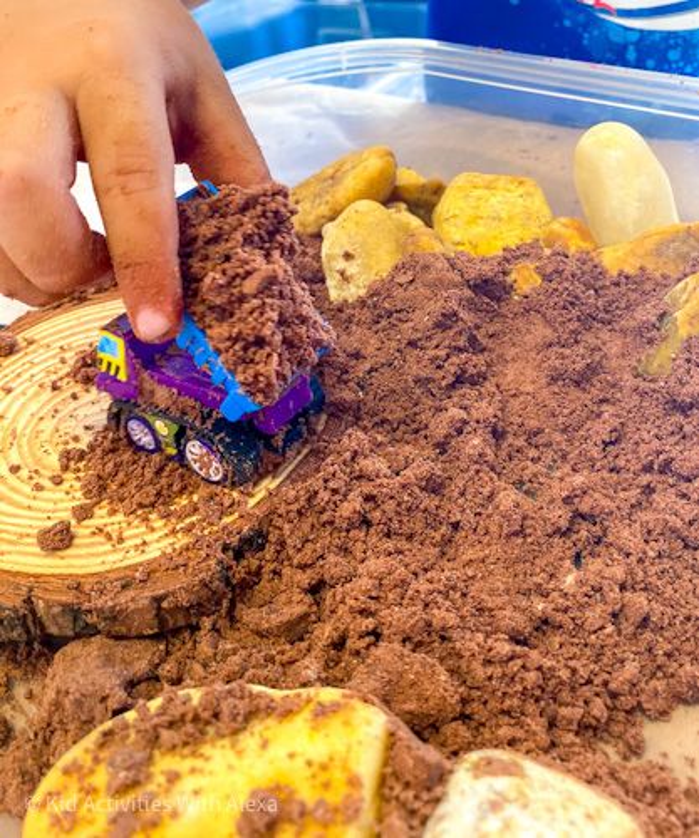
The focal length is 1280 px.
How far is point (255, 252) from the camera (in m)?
0.280
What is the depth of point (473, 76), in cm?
51.3
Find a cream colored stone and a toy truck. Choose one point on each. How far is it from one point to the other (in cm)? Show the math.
Cream colored stone: pixel (621, 185), depth ≈ 39.6 cm
Toy truck: pixel (213, 394), depth ≈ 29.3 cm
Gap across the image ≈ 13.3 cm
Depth gap = 39.6 - 29.3 = 10.3 cm
Straight-line distance = sqrt(gap across the image^2 + depth gap^2) = sqrt(13.3^2 + 10.3^2) = 16.8 cm
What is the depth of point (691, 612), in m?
0.288
